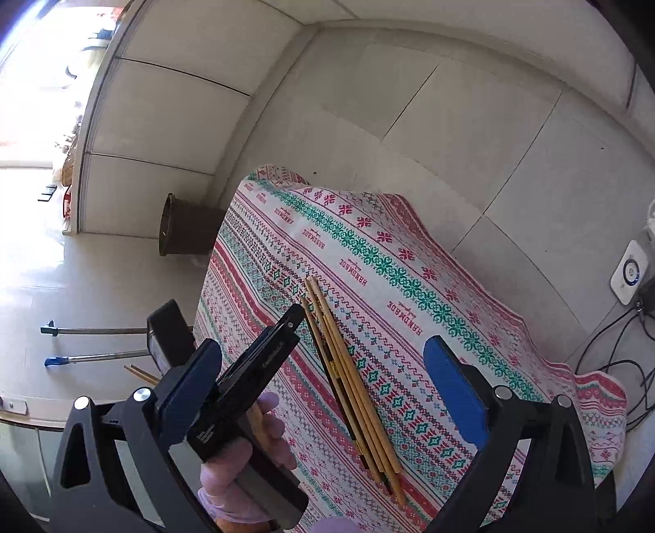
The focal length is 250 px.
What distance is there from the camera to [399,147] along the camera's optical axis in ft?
1.626

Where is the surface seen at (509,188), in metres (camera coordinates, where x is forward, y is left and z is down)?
(0.336, -0.325, -0.144)

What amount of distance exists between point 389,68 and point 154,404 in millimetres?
774

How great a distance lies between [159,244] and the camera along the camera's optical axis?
1.058m

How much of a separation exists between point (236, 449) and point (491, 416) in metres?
0.151

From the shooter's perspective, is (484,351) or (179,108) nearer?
(484,351)

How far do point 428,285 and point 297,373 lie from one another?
0.196 m

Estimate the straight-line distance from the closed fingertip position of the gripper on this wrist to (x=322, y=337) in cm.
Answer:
15.0

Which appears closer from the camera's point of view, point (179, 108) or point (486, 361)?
point (486, 361)

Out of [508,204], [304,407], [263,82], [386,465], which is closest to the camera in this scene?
[386,465]

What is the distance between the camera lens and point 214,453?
0.401 feet

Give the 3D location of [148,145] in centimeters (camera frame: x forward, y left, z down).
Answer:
(74.3, 70.7, -50.7)

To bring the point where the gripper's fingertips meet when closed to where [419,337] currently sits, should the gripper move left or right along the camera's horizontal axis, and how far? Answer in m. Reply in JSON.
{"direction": "right", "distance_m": 0.078}

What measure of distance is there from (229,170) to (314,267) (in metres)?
1.002

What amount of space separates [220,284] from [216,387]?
338 millimetres

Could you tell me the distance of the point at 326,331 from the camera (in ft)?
0.880

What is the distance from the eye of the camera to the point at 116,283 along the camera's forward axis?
0.768 metres

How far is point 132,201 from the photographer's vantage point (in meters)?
0.864

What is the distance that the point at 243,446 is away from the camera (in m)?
0.135

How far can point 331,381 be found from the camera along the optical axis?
0.255 meters

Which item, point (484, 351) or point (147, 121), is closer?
point (484, 351)

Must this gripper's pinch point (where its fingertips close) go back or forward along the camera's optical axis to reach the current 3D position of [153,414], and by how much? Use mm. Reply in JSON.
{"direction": "back", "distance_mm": 68}

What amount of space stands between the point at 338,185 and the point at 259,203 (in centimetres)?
30.4

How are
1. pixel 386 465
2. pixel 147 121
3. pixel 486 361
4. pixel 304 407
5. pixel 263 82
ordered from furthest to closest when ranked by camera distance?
1. pixel 263 82
2. pixel 147 121
3. pixel 304 407
4. pixel 386 465
5. pixel 486 361

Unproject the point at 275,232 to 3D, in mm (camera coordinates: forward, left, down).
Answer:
(335, 65, -53)

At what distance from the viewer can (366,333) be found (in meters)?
0.234

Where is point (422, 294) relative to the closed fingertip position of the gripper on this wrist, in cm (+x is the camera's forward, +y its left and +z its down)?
(7.0, -8.2, -1.7)
